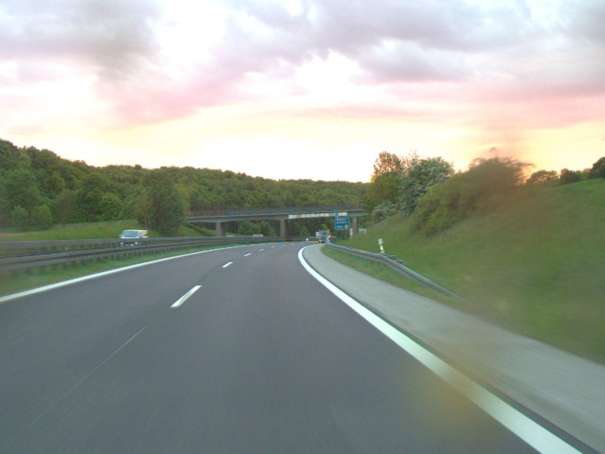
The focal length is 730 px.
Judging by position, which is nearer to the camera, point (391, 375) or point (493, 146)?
point (391, 375)

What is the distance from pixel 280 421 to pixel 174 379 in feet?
6.25

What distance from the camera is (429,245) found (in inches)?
1531

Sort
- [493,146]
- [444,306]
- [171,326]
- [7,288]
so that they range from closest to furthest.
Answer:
[171,326], [444,306], [7,288], [493,146]

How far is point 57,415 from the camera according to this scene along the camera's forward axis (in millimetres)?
6069

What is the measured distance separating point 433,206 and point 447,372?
135 feet

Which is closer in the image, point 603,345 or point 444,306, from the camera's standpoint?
point 603,345

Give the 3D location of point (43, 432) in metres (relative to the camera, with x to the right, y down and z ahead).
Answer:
(-1.98, 1.50, 5.50)

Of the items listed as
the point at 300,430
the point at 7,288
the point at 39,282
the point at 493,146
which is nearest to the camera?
the point at 300,430

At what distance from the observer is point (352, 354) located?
31.2 feet

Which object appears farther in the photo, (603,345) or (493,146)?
(493,146)

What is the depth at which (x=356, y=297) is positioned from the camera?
17.9 m

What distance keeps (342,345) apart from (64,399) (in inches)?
176

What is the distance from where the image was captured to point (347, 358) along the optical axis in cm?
916

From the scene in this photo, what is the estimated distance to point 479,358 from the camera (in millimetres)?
9336

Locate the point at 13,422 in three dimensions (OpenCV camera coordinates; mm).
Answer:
(-2312, 1490, 5750)

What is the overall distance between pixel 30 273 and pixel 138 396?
16.0 m

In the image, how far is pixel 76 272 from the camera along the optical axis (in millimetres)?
23997

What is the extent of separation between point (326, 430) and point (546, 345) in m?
5.68

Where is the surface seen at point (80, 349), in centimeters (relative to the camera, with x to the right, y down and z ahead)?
(-288, 151, 935)

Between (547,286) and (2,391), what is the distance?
13.5 m

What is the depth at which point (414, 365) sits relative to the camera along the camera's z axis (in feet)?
29.0

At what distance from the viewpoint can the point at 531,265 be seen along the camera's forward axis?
19.9 meters
